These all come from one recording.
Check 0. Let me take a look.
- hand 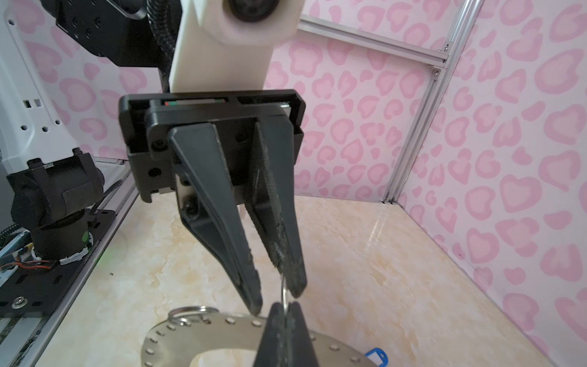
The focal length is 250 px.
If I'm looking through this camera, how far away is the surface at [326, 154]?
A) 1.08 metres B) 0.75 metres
B) 0.75 metres
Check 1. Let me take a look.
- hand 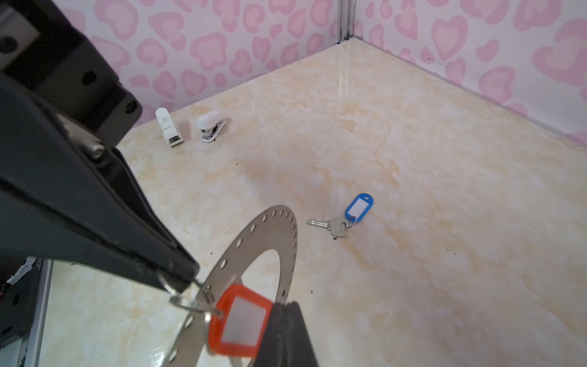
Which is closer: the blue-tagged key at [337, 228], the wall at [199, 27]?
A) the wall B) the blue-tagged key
B) the blue-tagged key
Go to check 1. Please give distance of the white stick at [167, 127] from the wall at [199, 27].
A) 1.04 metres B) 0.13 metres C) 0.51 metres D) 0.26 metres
D) 0.26 metres
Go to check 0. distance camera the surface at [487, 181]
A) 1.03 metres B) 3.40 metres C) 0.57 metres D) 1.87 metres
C) 0.57 metres
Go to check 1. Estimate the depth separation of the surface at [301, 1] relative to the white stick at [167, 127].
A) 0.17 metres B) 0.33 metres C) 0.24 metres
A) 0.17 metres
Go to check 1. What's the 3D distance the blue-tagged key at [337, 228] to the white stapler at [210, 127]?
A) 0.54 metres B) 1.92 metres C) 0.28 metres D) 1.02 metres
C) 0.28 metres
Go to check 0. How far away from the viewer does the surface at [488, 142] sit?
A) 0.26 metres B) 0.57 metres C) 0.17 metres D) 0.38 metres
B) 0.57 metres
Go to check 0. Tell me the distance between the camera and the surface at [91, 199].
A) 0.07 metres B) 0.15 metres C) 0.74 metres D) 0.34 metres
D) 0.34 metres
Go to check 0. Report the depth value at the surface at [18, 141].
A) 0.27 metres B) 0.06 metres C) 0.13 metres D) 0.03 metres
A) 0.27 metres
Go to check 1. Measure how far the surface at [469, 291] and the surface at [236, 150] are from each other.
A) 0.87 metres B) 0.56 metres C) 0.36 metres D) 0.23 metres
C) 0.36 metres
